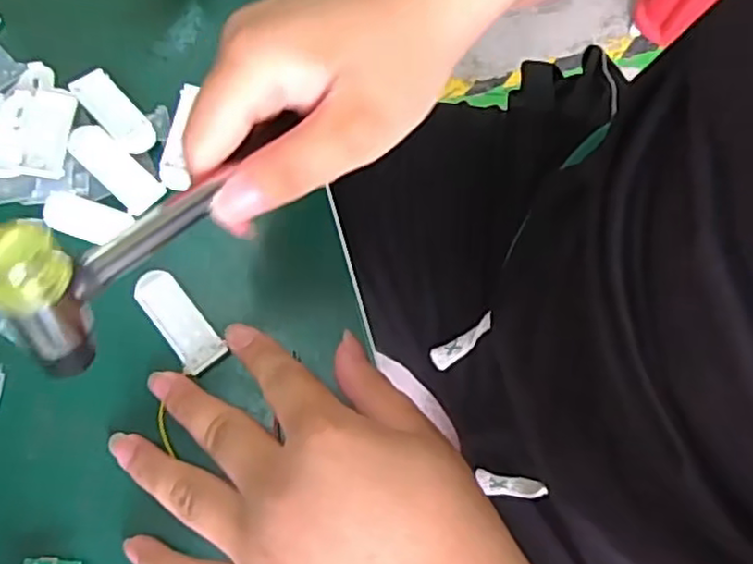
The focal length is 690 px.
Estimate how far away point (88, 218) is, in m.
0.342
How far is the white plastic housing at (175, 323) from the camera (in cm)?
32.7
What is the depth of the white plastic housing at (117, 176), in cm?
35.3
